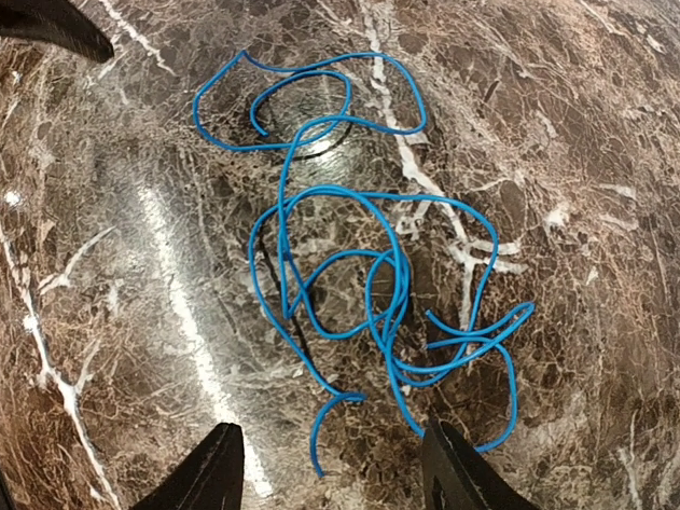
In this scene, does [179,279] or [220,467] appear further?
[179,279]

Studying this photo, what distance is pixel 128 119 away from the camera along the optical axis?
0.186 metres

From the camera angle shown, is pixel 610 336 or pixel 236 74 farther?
pixel 236 74

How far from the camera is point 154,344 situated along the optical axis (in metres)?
0.157

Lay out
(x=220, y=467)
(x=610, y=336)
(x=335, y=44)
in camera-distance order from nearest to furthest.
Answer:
(x=220, y=467) → (x=610, y=336) → (x=335, y=44)

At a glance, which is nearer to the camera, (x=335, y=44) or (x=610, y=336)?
(x=610, y=336)

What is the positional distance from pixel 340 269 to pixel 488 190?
0.240 ft

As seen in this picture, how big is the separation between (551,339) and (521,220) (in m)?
0.052

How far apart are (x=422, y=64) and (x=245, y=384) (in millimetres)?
174

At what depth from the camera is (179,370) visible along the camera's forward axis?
153mm

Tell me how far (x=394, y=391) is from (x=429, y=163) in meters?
0.098

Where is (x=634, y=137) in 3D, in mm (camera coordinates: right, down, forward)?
(156, -62, 146)

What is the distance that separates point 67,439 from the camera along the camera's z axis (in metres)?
0.153

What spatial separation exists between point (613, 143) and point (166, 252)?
0.756ft

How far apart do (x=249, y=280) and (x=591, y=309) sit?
0.151m

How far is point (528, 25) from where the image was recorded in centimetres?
16.6

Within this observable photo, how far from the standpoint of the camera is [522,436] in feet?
0.424

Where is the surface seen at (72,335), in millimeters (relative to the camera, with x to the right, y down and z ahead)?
(-147, 45, 164)

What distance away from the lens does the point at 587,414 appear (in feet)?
0.414

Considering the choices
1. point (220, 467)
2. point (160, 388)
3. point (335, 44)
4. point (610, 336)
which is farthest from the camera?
point (335, 44)

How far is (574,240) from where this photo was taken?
14.2cm

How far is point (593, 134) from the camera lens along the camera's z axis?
149 mm

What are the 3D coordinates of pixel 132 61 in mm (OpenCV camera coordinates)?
(-138, -129, 197)
